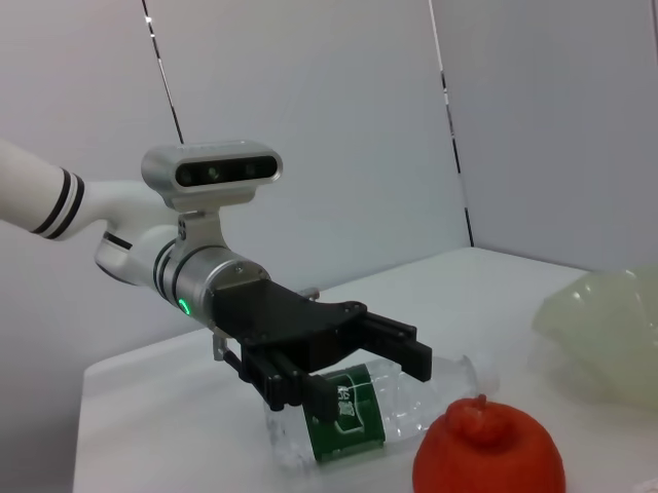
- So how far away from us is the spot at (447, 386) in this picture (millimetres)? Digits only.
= 548
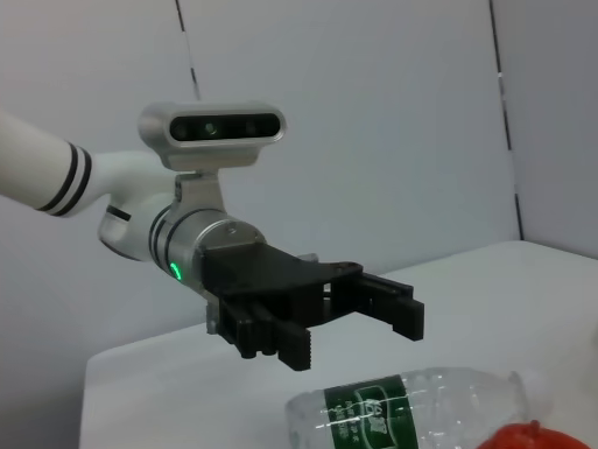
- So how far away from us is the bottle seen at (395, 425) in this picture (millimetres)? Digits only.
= 465
